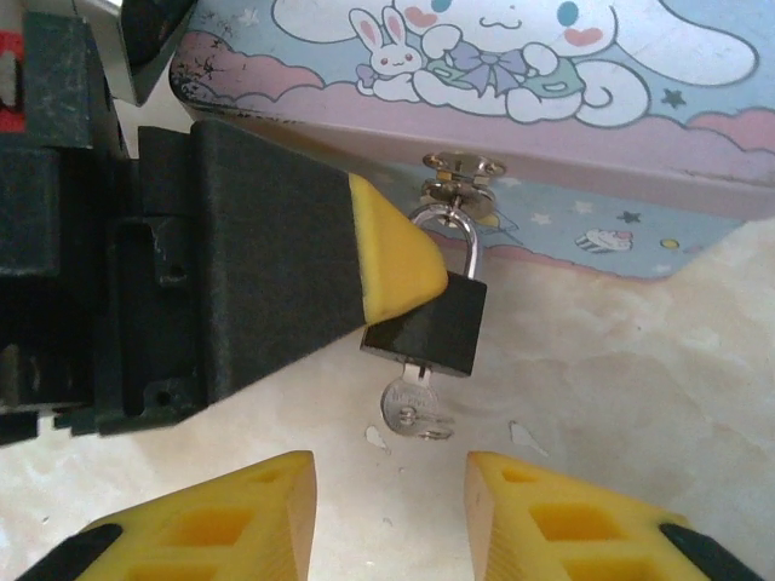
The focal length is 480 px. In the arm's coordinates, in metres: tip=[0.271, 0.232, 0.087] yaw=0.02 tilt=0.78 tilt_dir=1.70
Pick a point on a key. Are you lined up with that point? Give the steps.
Key: pixel (411, 408)
Where the gripper would land if it went straight down: (412, 467)
Error right in the picture ≈ 0.002 m
Error up in the picture ≈ 0.017 m
Picture right, in the arm's axes = (cos(yaw), sin(yaw)) = (cos(0.02), sin(0.02)) = (1.000, 0.020)
Picture up, in the arm's axes = (-sin(yaw), cos(yaw)) = (-0.020, 1.000)
Move = error right · picture right + error up · picture up = 0.002 · (1.000, 0.020) + 0.017 · (-0.020, 1.000) = (0.002, 0.017) m
Target = tip + move = (0.271, 0.232) + (0.002, 0.017) = (0.273, 0.249) m
Length of the move = √(0.002² + 0.017²) = 0.017 m
Lined up (within 0.02 m)? 0.017 < 0.02, so yes
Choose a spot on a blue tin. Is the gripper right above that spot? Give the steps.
Blue tin: pixel (630, 182)
Where the gripper would land if it went straight down: (412, 467)
Error right in the picture ≈ 0.059 m
Error up in the picture ≈ 0.068 m
Picture right, in the arm's axes = (cos(yaw), sin(yaw)) = (cos(0.02), sin(0.02)) = (1.000, 0.020)
Picture up, in the arm's axes = (-sin(yaw), cos(yaw)) = (-0.020, 1.000)
Move = error right · picture right + error up · picture up = 0.059 · (1.000, 0.020) + 0.068 · (-0.020, 1.000) = (0.058, 0.069) m
Target = tip + move = (0.271, 0.232) + (0.058, 0.069) = (0.329, 0.301) m
Length of the move = √(0.058² + 0.069²) = 0.090 m
Lined up (within 0.02 m)? 0.090 ≥ 0.02, so no
